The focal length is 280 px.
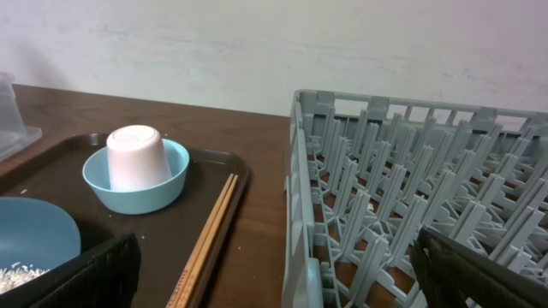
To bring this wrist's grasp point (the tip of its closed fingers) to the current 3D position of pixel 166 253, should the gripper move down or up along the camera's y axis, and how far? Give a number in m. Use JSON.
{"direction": "down", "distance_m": 0.068}

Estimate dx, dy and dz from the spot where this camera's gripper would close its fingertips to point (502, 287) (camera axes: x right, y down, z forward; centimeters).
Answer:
(5.0, -0.5, -3.5)

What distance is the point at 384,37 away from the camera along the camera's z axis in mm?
517

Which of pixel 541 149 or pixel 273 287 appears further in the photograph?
pixel 541 149

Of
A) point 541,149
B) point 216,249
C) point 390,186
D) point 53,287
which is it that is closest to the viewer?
point 53,287

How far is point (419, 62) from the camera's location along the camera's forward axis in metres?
0.530

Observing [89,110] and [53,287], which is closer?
[53,287]

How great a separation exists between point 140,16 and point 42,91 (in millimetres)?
303

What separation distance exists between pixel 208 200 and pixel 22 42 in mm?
619

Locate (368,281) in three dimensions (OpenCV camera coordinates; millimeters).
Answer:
(81, 107, 230)

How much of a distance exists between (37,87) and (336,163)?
719mm

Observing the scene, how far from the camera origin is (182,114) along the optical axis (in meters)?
0.584

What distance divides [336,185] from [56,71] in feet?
2.238

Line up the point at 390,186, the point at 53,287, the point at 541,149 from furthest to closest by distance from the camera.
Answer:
the point at 541,149, the point at 390,186, the point at 53,287

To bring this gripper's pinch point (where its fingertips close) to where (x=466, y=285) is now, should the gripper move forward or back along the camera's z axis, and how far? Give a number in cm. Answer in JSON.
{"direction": "back", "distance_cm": 2.4}

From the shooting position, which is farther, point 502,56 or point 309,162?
point 502,56

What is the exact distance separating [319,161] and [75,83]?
0.598m

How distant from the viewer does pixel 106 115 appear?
55.2cm

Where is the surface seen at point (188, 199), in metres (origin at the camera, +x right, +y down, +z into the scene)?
(-0.106, 0.060, 0.355)

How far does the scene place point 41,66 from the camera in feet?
2.088

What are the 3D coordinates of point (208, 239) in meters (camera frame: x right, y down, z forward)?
(-0.067, 0.093, 0.295)

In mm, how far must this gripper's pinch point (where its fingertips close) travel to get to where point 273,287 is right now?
193

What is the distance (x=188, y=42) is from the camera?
56.7 centimetres

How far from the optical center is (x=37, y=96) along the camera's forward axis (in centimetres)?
60.7

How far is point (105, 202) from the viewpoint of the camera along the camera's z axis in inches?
12.33

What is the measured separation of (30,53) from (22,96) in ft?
0.344

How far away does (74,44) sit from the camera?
60.0cm
